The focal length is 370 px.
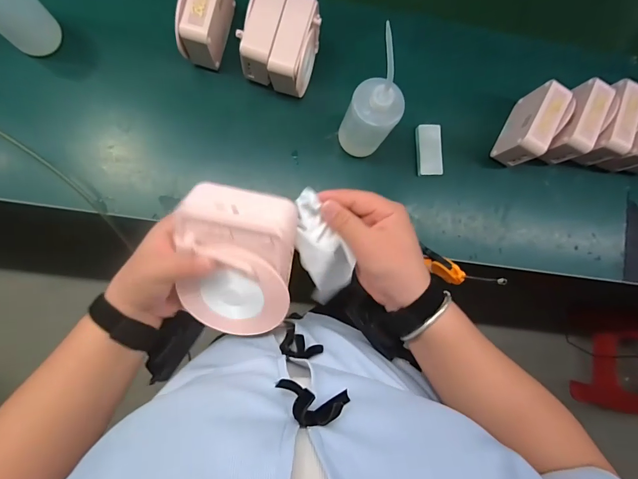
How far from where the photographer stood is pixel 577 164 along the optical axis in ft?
2.26

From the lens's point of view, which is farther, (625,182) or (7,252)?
(7,252)

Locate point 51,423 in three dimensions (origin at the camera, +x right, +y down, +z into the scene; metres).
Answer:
(-0.219, 0.150, 0.302)

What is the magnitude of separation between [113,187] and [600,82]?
81.4 centimetres

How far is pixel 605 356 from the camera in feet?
4.11

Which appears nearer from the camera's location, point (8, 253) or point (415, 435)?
point (415, 435)

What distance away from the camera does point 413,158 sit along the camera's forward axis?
2.195 feet

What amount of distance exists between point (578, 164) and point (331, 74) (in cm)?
48.7

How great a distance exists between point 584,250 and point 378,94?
50.6 centimetres

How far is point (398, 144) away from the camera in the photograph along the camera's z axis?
0.67 m

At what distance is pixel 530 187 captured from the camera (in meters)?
0.69

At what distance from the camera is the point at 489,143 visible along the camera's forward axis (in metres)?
0.68

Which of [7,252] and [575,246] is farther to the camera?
[7,252]

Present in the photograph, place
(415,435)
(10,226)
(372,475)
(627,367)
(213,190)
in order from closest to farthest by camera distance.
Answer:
1. (372,475)
2. (415,435)
3. (213,190)
4. (10,226)
5. (627,367)

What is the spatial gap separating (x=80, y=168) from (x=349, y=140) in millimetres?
469

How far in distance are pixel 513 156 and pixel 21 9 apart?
78.1cm

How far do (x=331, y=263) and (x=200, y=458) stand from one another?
0.667 ft

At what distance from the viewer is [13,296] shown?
1.33 metres

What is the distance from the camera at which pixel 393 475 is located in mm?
215

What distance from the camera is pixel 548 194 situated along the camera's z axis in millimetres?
689

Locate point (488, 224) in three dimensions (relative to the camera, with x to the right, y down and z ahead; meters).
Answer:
(0.308, -0.027, 0.672)

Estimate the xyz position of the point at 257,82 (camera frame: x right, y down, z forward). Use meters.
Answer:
(-0.103, -0.262, 0.618)

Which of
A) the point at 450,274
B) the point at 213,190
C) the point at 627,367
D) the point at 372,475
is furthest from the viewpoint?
the point at 627,367
